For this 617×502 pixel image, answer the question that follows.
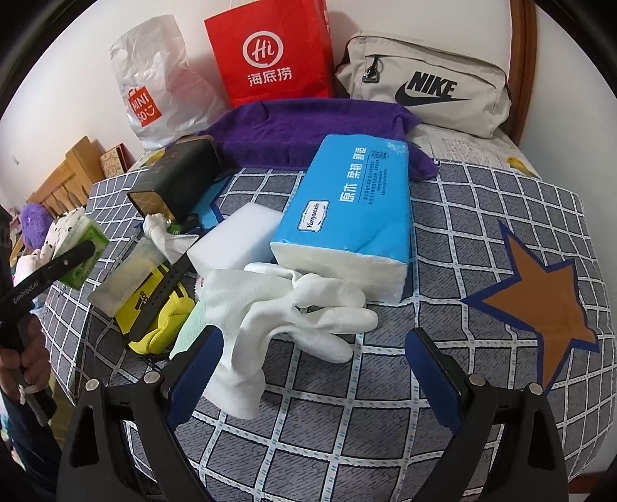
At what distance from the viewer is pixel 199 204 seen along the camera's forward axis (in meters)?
0.275

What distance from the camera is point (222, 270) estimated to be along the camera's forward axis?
0.427 feet

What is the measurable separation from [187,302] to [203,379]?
10.7 cm

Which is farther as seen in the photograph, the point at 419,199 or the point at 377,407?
the point at 419,199

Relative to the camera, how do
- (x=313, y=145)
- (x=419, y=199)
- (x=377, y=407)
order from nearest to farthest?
(x=377, y=407) → (x=419, y=199) → (x=313, y=145)

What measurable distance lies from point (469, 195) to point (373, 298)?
17.9 centimetres

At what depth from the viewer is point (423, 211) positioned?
219 millimetres

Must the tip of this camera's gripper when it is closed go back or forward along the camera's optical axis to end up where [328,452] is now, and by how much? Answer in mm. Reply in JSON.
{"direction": "back", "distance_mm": 20}

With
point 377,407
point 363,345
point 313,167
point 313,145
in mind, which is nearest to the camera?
point 377,407

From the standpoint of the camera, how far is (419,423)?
0.348 feet

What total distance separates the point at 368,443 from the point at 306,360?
0.235ft

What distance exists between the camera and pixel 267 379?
150 millimetres

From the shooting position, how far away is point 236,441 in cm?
12.1

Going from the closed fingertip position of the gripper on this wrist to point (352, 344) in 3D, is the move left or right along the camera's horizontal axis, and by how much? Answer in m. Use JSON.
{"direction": "right", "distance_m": 0.026}

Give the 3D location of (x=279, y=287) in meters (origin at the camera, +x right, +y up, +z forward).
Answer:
(-0.020, -0.014, 0.138)

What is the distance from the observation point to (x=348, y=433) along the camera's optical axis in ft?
0.381

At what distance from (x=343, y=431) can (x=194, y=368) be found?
0.099 meters

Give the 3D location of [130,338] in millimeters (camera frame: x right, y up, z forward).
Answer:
(-150, -62, 143)

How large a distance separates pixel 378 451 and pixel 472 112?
1.638 ft

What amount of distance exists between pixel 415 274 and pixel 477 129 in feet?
1.229

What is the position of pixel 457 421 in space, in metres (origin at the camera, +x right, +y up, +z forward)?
(0.046, -0.051, 0.053)

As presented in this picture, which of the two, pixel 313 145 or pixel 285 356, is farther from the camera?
pixel 313 145

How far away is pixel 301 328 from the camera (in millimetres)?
132

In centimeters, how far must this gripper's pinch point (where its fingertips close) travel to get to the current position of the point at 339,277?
4.0

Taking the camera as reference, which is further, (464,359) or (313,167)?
(313,167)

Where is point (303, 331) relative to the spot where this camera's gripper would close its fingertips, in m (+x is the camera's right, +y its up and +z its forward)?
(-0.007, -0.003, 0.003)

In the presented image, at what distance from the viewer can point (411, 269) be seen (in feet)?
0.586
